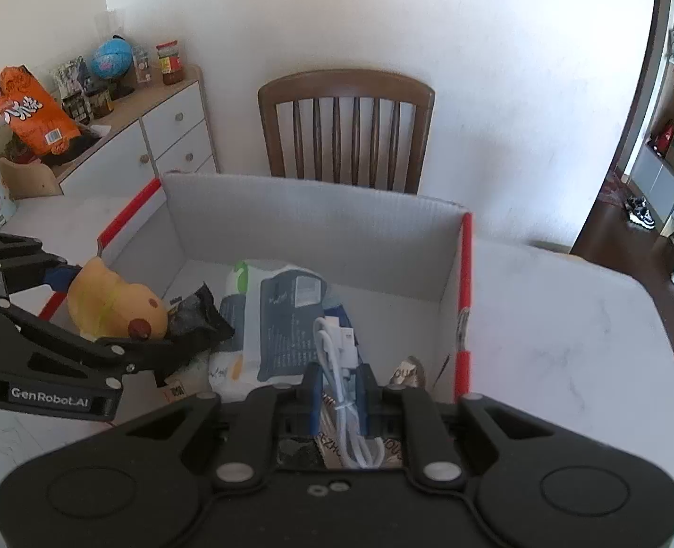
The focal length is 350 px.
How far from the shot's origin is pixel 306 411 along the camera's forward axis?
0.313 ft

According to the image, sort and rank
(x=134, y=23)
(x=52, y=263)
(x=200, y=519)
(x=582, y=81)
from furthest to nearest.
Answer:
(x=134, y=23) > (x=582, y=81) > (x=52, y=263) > (x=200, y=519)

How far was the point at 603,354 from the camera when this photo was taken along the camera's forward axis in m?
0.275

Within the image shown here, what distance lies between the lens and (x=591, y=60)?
0.621 metres

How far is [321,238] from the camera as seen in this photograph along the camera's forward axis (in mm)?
303

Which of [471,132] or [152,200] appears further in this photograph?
[471,132]

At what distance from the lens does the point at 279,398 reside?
0.091 metres

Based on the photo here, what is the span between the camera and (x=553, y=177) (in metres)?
0.917

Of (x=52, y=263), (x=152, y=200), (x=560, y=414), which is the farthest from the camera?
(x=152, y=200)

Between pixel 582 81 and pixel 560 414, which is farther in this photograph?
pixel 582 81

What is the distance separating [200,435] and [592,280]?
0.436m

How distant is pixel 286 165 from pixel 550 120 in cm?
79.0

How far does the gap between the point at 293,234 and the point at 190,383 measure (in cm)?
15.3

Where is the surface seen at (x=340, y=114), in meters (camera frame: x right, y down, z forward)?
(0.008, -0.446, 0.914)

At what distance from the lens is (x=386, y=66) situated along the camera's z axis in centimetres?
81.6

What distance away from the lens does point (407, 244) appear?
0.923ft

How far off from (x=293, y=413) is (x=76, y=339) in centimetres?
10.7

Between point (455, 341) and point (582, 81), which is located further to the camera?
point (582, 81)

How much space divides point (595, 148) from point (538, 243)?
1.377 feet

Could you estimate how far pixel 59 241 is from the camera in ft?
1.348

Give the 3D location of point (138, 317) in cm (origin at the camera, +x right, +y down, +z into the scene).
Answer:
(-10.9, 2.3, 16.9)

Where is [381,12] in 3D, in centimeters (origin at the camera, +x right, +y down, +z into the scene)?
(11.0, -66.4, 70.7)

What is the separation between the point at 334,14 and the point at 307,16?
0.073 meters
